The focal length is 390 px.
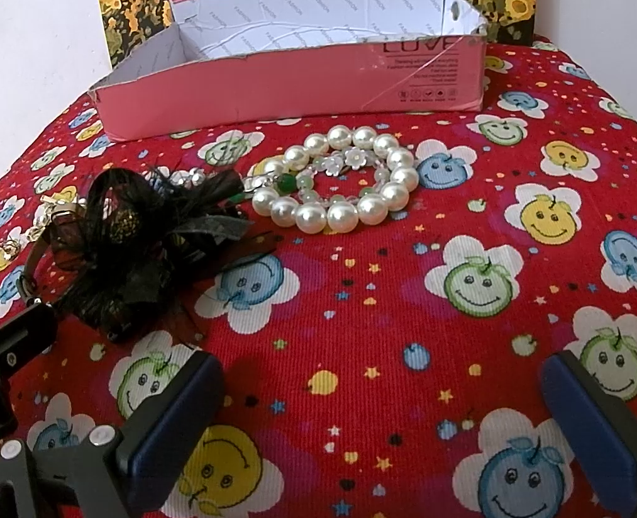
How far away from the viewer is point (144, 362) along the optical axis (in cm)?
13.3

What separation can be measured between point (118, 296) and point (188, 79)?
15.6 cm

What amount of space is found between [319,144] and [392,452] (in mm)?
155

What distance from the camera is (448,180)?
17.9 cm

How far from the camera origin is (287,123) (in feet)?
0.776

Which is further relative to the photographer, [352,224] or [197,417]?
[352,224]

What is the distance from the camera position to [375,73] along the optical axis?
0.207 meters

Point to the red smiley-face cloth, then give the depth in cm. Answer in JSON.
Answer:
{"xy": [443, 311], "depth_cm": 12.9}

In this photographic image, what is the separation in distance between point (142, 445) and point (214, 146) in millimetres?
194

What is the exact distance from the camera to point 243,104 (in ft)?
0.763

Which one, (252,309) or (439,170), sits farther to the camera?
(439,170)

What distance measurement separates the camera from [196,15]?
0.328m

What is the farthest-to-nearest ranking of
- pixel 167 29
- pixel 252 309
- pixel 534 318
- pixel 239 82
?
pixel 167 29, pixel 239 82, pixel 252 309, pixel 534 318

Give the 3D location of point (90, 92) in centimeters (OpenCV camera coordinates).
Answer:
(-17.5, -11.8, 23.2)

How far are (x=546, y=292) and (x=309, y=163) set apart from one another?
133 mm

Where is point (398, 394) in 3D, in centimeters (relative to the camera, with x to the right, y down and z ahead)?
(2.4, 4.2, 11.1)

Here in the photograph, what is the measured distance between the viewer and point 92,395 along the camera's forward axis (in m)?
0.126

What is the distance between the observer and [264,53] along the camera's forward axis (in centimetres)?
20.1
